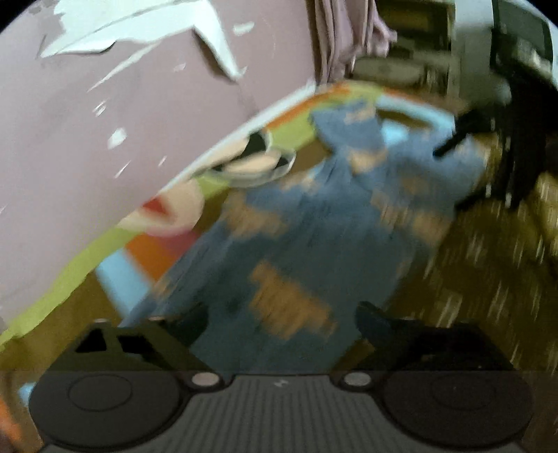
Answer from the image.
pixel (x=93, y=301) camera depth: 244mm
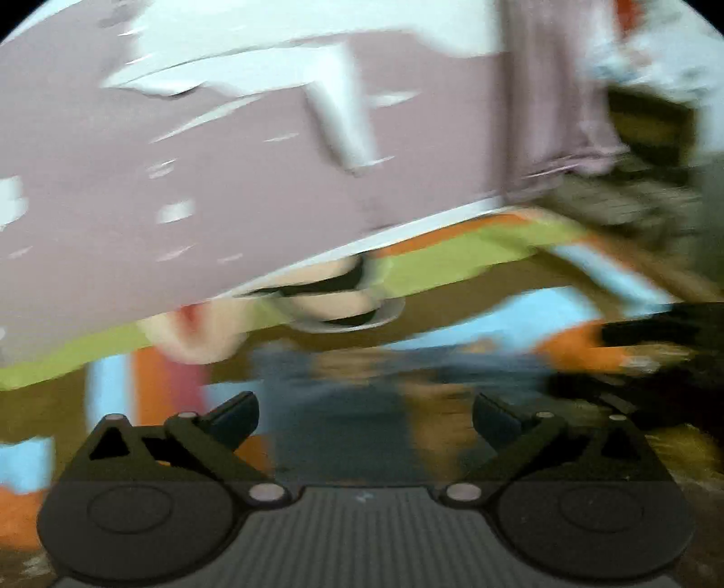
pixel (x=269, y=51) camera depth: 302mm
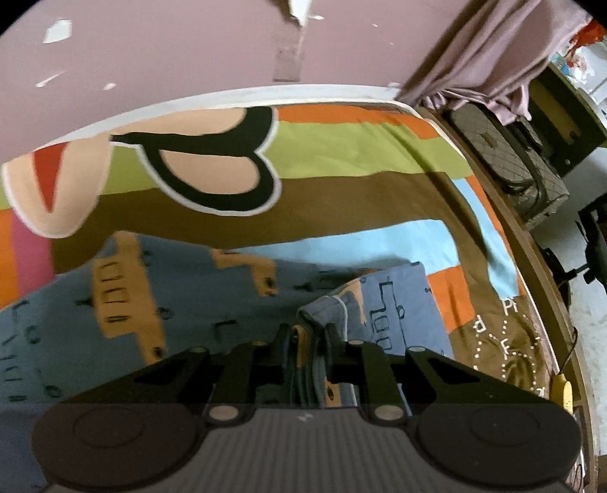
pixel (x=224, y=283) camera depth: 190mm
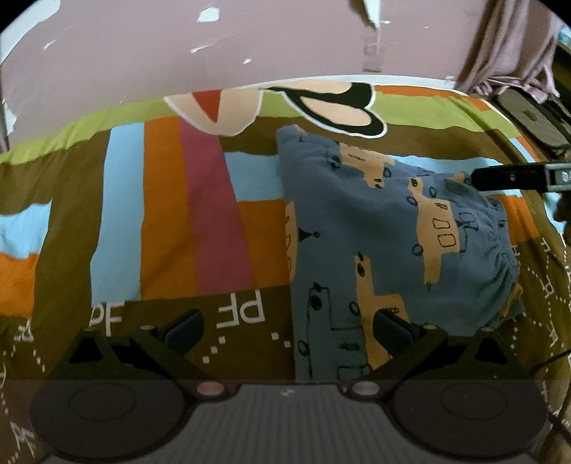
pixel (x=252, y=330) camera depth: 166mm
